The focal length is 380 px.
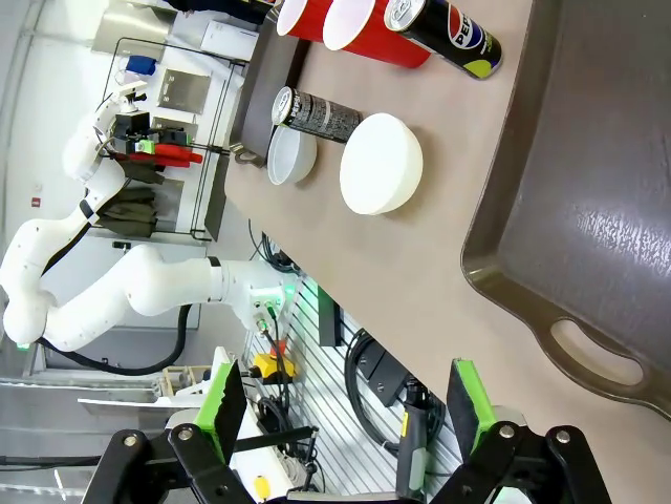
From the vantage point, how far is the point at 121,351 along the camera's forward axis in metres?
4.48

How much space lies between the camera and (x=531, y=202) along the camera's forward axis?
292 mm

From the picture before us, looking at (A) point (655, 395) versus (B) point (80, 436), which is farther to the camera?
(B) point (80, 436)

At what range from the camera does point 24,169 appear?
3.11 m

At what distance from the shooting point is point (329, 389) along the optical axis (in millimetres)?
783

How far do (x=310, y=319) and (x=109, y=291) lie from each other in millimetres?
468

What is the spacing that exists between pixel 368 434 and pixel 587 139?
606 mm

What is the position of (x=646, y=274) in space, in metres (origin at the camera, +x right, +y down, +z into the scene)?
(0.214, 0.010, 0.206)

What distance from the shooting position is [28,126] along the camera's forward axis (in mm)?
2997

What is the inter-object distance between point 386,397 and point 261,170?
20.73 inches

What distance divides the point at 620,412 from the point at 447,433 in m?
0.34

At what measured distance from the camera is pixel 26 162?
3096mm

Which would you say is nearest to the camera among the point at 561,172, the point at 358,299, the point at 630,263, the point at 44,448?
the point at 630,263

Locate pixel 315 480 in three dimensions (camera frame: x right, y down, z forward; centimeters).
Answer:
(-6.0, 51.6, 79.3)

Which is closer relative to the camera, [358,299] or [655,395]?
[655,395]

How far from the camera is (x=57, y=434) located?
108.39 inches

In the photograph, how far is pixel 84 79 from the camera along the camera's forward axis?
3.18m

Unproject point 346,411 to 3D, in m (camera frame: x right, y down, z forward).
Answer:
(0.012, 0.305, 0.733)

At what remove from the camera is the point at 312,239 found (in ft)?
1.96

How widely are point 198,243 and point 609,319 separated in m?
4.71

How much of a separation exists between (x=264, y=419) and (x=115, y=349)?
180.60 inches

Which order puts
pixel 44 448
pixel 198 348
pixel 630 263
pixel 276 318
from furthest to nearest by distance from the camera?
pixel 198 348, pixel 44 448, pixel 276 318, pixel 630 263
